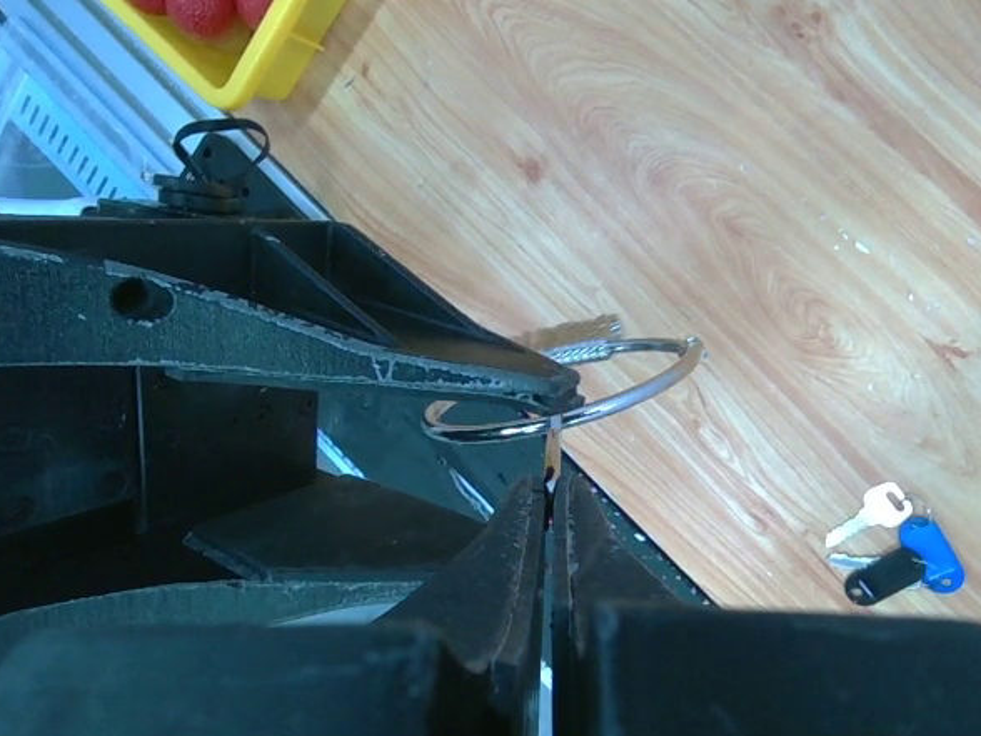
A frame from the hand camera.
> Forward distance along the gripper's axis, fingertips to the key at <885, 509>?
135 millimeters
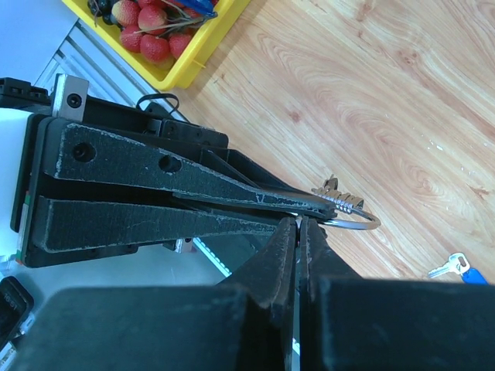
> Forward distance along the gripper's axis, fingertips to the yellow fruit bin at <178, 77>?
322 millimeters
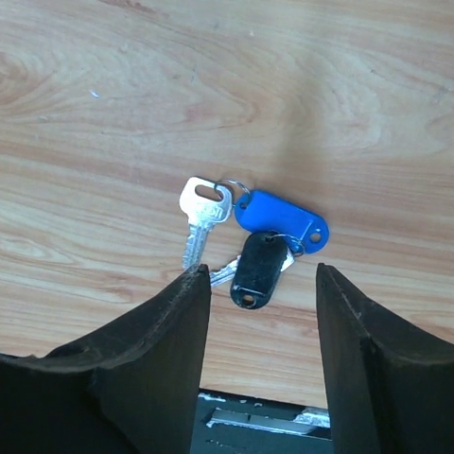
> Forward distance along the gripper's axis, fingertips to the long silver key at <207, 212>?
51 millimeters
